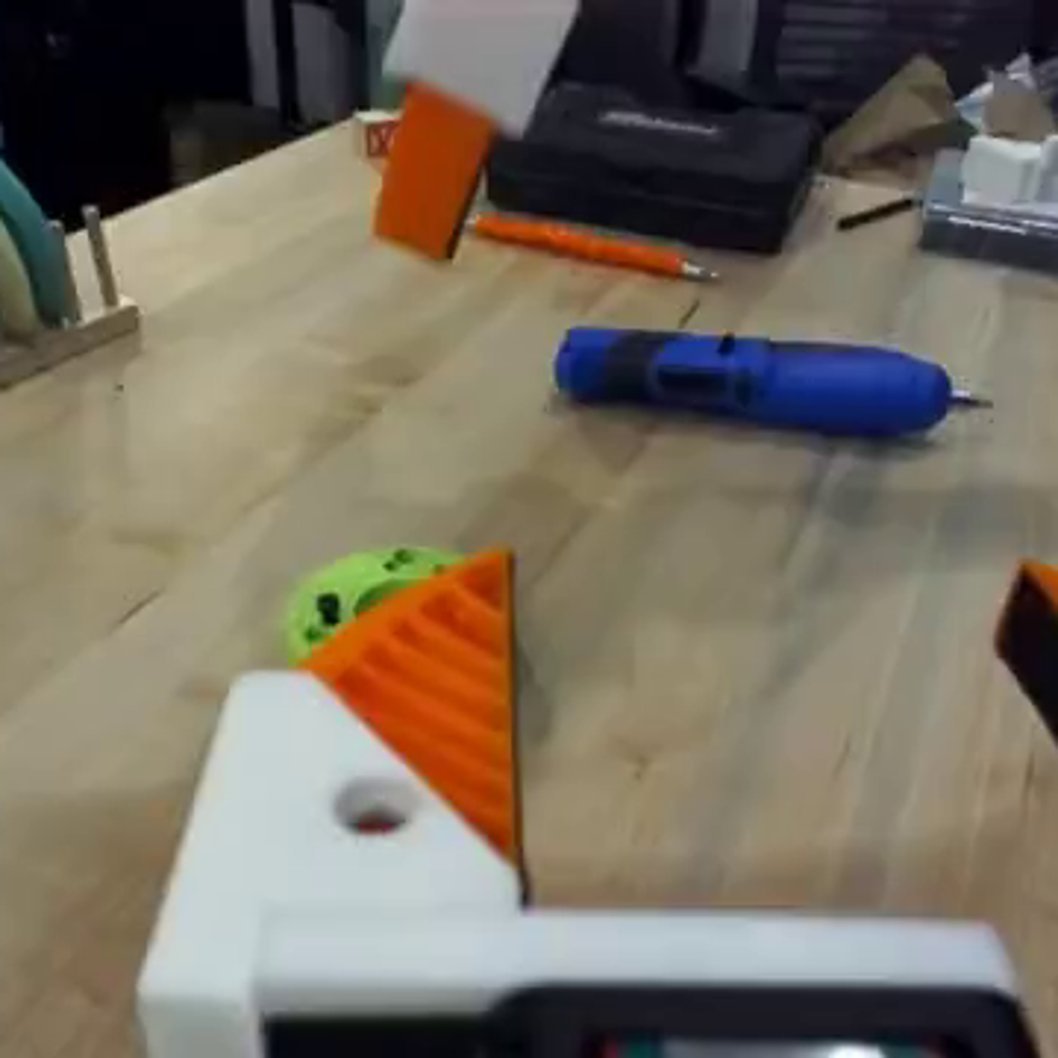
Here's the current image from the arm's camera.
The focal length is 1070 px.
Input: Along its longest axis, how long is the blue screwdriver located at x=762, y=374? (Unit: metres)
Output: 0.237 m.
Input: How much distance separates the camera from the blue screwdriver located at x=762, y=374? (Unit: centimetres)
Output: 55.2 cm.
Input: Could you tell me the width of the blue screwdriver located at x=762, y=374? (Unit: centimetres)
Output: 4.4 cm.
